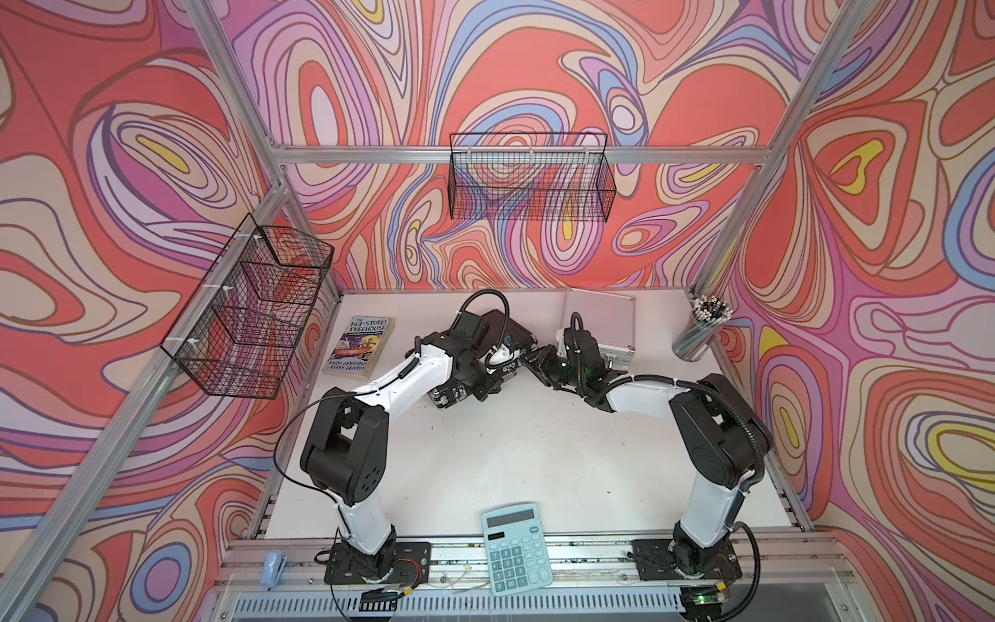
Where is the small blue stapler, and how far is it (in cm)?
(274, 562), 72.0 cm
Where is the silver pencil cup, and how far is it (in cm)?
(709, 314), 92.8 cm
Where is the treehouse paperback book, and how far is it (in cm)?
(361, 344), 105.4 cm
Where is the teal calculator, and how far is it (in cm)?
(515, 550), 74.2 cm
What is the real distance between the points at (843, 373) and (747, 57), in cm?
66.8
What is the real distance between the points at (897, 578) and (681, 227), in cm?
86.1
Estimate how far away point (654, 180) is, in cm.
98.9
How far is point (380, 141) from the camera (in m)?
0.902
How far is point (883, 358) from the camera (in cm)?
65.8
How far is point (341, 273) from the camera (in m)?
1.201
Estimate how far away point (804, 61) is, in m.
0.784
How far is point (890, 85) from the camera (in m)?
0.653
